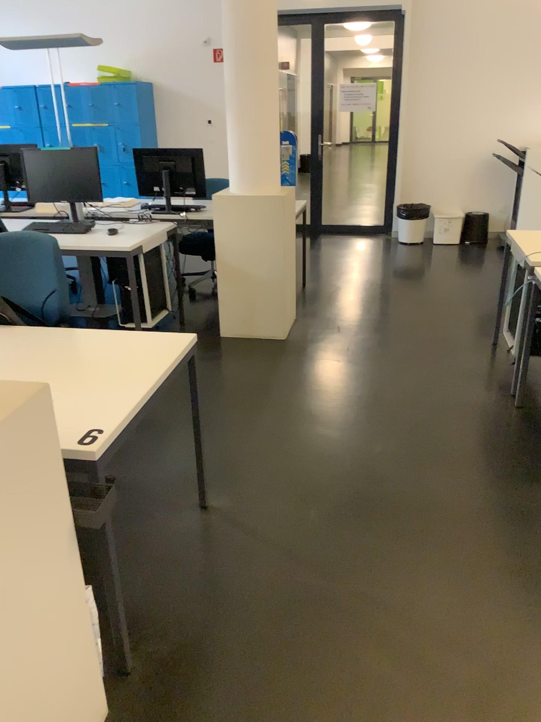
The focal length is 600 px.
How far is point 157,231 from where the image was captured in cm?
401

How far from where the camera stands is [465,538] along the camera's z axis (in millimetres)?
2168

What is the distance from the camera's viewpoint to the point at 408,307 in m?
4.62

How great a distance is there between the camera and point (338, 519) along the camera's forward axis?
230cm

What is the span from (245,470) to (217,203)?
6.42 ft

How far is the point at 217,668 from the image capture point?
1.69 meters

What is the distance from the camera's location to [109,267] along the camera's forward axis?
4484mm

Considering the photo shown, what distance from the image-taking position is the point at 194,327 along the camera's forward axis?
436 cm

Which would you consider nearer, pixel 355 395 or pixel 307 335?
pixel 355 395

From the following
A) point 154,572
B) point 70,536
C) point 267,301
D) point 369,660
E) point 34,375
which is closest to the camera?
point 70,536

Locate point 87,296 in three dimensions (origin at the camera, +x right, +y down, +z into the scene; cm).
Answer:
(-138, -43, 458)

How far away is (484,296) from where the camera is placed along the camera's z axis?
4852mm

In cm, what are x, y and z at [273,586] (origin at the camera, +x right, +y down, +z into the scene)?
(1, 76, 197)

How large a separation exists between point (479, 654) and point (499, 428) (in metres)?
1.36

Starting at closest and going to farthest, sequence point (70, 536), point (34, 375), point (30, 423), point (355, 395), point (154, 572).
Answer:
point (30, 423) → point (70, 536) → point (34, 375) → point (154, 572) → point (355, 395)

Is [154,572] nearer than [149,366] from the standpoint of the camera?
No

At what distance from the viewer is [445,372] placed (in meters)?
3.50

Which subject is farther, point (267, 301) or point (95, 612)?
point (267, 301)

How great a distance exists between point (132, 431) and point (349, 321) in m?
2.02

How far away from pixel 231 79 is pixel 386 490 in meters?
2.55

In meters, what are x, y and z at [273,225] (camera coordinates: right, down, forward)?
(0.03, -0.81, 3.83)

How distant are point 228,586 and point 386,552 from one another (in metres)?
0.57

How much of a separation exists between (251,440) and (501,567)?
4.10 ft
